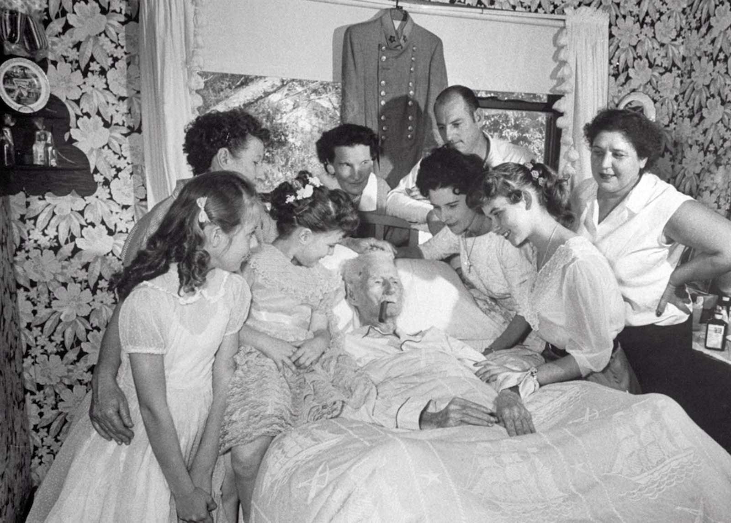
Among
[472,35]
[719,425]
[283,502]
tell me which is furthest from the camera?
[472,35]

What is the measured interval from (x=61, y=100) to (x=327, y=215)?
119 cm

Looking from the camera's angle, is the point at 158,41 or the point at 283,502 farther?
the point at 158,41

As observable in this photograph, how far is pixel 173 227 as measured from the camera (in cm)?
188

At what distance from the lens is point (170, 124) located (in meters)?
2.41

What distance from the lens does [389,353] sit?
2404 mm

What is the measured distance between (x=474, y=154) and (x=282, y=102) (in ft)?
2.84

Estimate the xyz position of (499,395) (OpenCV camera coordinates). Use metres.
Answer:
(0.48, 0.49, 2.18)

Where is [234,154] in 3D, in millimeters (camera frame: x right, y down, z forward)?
(-517, -422, 2365)

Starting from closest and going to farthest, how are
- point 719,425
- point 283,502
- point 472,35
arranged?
point 283,502, point 719,425, point 472,35

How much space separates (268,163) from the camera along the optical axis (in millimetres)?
2551

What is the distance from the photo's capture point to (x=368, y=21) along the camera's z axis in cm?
259

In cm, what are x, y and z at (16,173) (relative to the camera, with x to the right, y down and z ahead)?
(-144, -36, 248)

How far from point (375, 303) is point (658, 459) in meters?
1.17

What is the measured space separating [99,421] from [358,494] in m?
0.88

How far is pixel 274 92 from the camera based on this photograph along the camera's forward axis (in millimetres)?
2521

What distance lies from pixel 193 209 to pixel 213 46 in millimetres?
906

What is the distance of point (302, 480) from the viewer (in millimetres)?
1733

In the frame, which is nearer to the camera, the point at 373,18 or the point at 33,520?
the point at 33,520

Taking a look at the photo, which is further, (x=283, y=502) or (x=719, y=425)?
(x=719, y=425)

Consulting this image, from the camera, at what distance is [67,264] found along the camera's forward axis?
2.58m

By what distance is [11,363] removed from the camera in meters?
2.45

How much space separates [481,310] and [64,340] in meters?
1.83
